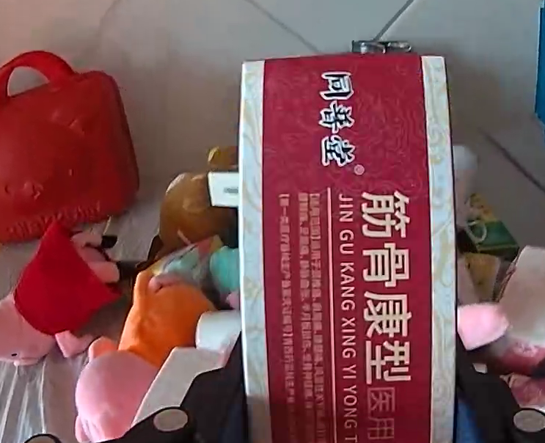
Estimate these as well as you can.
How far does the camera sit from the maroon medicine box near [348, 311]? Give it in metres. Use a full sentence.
The z-distance from the camera to the maroon medicine box near [348, 311] is 0.091 m.
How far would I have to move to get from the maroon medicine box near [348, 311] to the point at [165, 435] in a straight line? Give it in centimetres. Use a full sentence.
The distance separating the maroon medicine box near [348, 311] and the point at [165, 435] is roughly 4.5 cm.
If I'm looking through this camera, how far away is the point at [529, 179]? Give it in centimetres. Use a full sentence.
The point at [529, 179] has a depth from the camera of 61.7 cm.
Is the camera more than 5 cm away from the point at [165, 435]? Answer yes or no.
Yes.
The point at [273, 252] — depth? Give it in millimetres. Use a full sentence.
Measured from the camera, the point at [273, 252] is 94 mm away.
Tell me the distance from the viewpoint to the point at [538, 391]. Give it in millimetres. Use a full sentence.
Relative to the camera, the point at [538, 391] sits at a depth of 264 mm.
